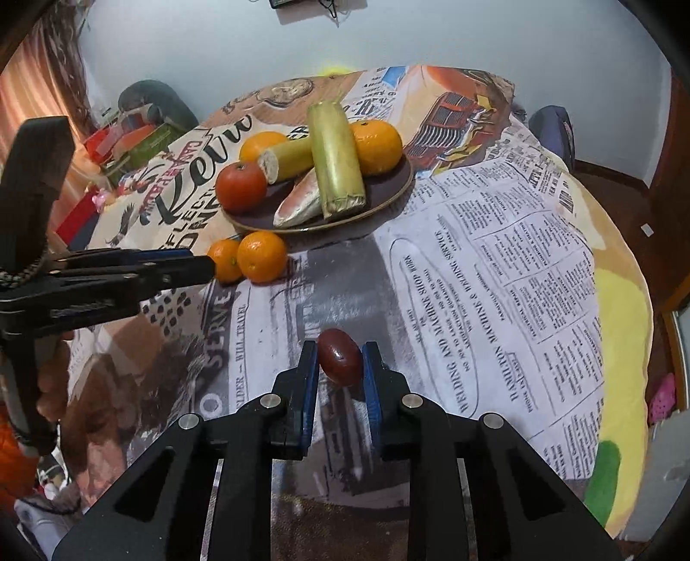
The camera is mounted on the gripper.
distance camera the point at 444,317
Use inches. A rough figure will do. 6
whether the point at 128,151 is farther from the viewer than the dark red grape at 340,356 yes
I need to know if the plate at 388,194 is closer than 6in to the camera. no
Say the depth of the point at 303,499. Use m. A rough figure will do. 0.10
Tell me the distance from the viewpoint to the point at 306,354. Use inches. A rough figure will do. 4
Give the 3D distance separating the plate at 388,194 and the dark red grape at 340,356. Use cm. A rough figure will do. 15
